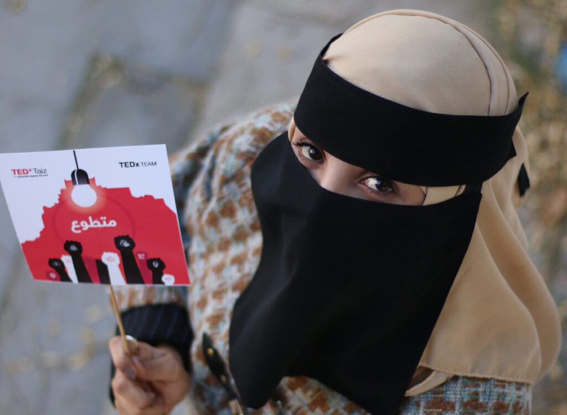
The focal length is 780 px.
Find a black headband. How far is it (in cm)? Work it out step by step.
Location: (402, 134)
Edge pixels: (297, 107), (508, 159)
Apparent span = √((508 - 297)² + (159 - 107)²) = 217 px
True span ≈ 18.4 cm
Depth = focal length × true span / apparent span = 780 × 18.4 / 217 = 66.1 cm
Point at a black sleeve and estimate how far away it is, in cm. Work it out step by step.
Location: (159, 330)
Edge pixels: (116, 333), (190, 325)
Apparent span = √((190 - 116)² + (333 - 325)²) = 74 px
True span ≈ 8.4 cm
Depth = focal length × true span / apparent span = 780 × 8.4 / 74 = 88.5 cm
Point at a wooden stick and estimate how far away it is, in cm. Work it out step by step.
Location: (119, 320)
Edge pixels: (109, 284), (128, 355)
Apparent span = √((128 - 109)² + (355 - 284)²) = 73 px
True span ≈ 7.0 cm
Depth = focal length × true span / apparent span = 780 × 7.0 / 73 = 74.8 cm
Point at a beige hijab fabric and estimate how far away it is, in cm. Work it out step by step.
Location: (496, 254)
Edge pixels: (408, 10), (516, 378)
Apparent span = √((516 - 408)² + (378 - 10)²) = 384 px
True span ≈ 34.3 cm
Depth = focal length × true span / apparent span = 780 × 34.3 / 384 = 69.7 cm
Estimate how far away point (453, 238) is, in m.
0.673
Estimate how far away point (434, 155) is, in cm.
65.6
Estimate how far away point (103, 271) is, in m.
0.709
